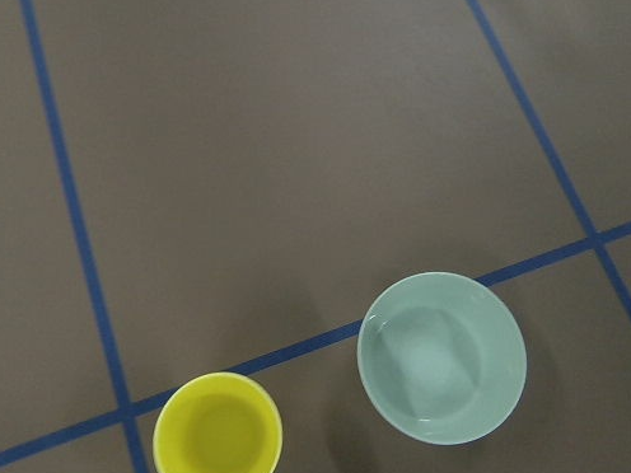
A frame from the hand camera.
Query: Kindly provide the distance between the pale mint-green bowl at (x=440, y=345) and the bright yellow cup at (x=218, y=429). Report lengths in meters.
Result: 0.180
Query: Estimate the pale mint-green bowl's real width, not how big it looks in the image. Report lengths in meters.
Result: 0.119
